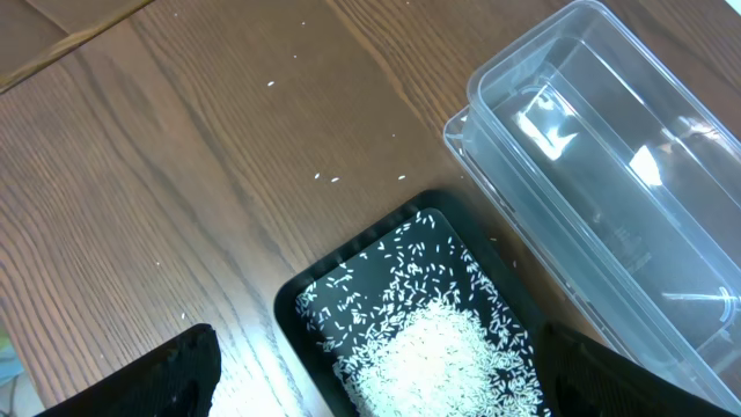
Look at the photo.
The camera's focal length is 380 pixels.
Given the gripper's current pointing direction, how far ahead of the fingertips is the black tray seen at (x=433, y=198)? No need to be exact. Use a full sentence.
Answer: Counting only the direction the gripper points, the black tray seen at (x=433, y=198) is ahead of the jaw tips by 27 cm.
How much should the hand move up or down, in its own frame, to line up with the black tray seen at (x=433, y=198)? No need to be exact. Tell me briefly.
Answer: It's 8 cm down.
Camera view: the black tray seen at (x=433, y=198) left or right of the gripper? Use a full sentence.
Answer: Relative to the gripper, the black tray seen at (x=433, y=198) is on the right.
